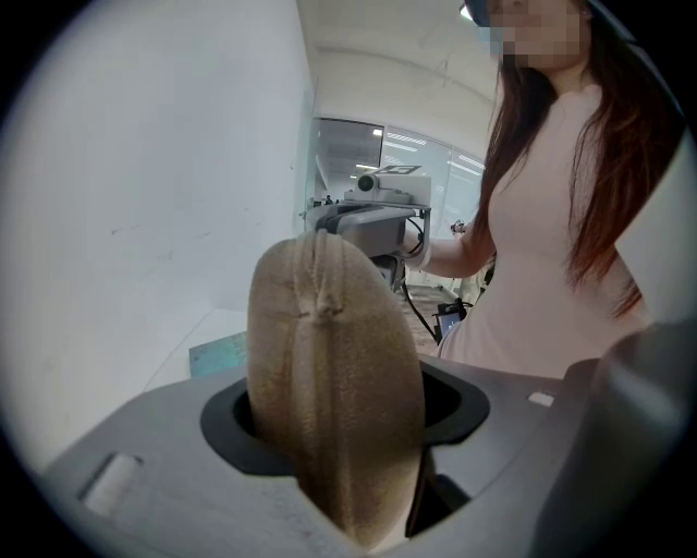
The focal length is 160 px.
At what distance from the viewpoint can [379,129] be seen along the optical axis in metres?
2.289

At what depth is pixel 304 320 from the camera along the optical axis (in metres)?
0.067

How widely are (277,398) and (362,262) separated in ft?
0.242

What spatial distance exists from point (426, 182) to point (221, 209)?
663 mm

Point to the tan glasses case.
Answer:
(332,381)

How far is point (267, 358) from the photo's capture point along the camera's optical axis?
63 mm

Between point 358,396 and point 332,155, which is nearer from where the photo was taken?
point 358,396

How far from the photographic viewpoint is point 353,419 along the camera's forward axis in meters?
0.059

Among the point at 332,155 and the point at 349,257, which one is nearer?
the point at 349,257

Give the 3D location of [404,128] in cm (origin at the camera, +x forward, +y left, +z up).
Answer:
(227.1, -103.8, 267.8)

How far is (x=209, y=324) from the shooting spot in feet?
1.282

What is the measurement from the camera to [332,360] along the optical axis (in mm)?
64

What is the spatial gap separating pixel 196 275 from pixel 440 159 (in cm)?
387.6

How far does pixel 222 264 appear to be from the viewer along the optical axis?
0.537m

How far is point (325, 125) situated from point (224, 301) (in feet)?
10.294

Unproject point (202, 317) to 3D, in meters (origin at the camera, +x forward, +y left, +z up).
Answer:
(0.417, 0.465, -0.133)

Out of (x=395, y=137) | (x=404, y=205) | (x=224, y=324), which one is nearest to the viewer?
(x=404, y=205)

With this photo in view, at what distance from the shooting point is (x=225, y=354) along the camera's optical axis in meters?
0.287
